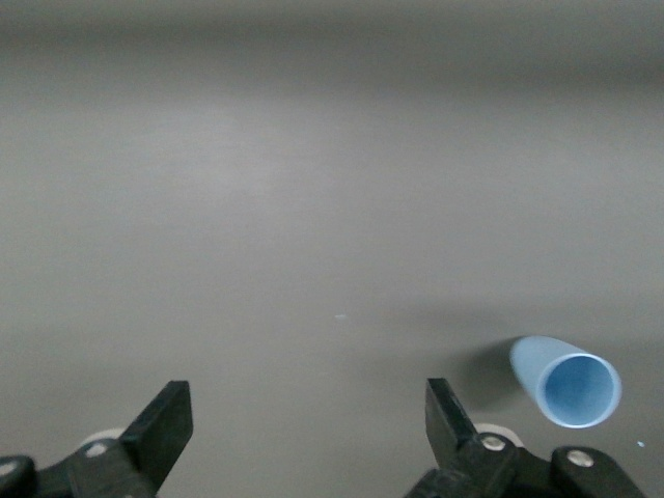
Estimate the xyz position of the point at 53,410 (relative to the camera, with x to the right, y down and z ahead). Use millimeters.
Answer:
(-377, 210, 534)

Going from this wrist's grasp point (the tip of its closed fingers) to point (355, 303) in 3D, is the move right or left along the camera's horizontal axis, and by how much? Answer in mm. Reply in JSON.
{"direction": "right", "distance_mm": 36}

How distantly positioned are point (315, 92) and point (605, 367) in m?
0.441

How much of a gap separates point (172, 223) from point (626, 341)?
0.587 metres

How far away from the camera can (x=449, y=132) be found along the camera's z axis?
1.588ft

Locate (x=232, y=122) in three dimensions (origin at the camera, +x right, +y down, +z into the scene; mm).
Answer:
(-126, -161, 493)

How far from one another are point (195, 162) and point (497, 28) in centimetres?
39.7

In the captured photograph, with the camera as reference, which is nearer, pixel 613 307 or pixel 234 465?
pixel 613 307

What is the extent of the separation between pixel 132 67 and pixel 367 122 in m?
0.298

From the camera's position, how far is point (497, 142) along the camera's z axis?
0.483 m

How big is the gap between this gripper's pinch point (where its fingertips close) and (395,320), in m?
0.353

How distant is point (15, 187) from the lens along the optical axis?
51.0cm

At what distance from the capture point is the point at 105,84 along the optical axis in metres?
0.495

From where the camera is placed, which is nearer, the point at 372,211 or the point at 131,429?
the point at 131,429

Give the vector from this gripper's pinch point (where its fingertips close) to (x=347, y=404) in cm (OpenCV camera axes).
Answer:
(2.6, 13.2, 35.2)

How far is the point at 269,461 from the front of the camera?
1.729ft

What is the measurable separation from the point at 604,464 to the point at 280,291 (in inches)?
17.11

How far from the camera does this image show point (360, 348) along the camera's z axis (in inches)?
20.08

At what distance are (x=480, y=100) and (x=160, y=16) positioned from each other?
40.2cm

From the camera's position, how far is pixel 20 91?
0.500 m

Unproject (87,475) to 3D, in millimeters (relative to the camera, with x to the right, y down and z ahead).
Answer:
(-58, 53, 94)

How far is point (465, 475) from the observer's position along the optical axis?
8.8 cm

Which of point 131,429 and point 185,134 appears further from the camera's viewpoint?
point 185,134

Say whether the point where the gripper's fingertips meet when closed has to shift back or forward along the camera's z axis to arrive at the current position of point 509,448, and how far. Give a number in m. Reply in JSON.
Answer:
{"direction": "back", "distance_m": 0.062}

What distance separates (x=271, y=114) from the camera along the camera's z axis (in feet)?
1.608
